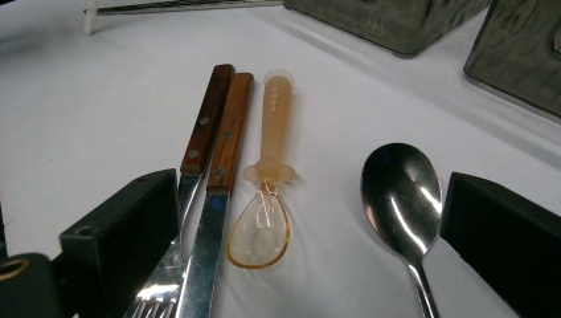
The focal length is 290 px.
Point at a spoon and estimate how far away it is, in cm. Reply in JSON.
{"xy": [259, 236], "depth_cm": 13.4}
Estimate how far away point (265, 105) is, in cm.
17.9
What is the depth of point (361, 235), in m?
0.128
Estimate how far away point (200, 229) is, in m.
0.136
